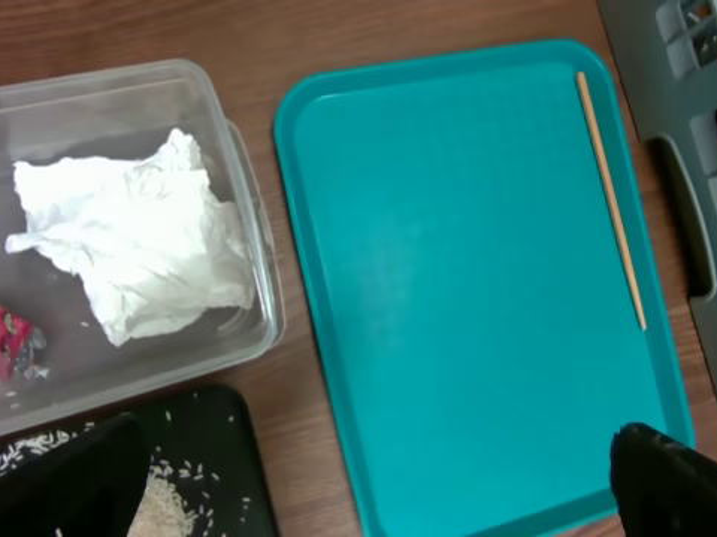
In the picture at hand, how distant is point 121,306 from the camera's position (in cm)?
34.9

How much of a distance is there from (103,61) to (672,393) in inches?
21.91

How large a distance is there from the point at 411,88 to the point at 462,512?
361 millimetres

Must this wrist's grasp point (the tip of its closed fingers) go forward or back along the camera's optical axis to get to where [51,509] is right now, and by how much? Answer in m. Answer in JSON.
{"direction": "back", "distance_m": 0.025}

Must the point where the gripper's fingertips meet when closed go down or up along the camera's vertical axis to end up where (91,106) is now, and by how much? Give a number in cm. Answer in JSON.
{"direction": "up", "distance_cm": 13.5}

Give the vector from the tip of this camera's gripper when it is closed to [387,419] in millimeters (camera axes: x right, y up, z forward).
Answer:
(20, -90, 301)

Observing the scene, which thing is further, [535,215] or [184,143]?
[535,215]

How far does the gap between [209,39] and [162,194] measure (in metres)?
0.143

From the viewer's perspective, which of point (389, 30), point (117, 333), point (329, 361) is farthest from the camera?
point (389, 30)

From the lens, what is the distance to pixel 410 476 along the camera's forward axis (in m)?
0.395

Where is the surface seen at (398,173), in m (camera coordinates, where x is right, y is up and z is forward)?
(0.034, 0.080, 0.409)

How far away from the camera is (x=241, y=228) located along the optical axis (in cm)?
35.6

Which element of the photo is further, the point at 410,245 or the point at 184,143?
the point at 410,245

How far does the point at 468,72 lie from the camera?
0.421 m

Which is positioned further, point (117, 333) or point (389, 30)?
point (389, 30)

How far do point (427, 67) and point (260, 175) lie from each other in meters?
0.168

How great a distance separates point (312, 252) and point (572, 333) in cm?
23.8

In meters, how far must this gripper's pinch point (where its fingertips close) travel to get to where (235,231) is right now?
0.283

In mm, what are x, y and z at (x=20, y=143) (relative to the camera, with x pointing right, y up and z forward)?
(-234, 86, 345)

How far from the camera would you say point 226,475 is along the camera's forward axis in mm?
376

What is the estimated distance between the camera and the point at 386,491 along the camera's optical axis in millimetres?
392

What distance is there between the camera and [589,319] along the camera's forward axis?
0.422 metres

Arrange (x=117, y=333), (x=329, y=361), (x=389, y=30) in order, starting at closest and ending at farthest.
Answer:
(x=117, y=333), (x=329, y=361), (x=389, y=30)

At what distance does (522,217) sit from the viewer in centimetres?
42.0

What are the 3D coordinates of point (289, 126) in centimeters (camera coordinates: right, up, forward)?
(-5.6, 11.6, 39.7)

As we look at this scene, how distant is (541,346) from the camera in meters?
0.415

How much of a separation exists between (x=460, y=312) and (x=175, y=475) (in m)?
0.258
